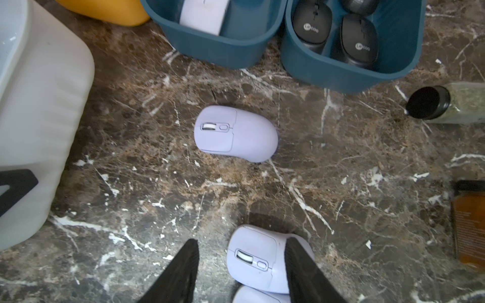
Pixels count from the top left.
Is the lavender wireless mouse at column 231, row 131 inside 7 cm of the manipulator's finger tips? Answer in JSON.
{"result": false}

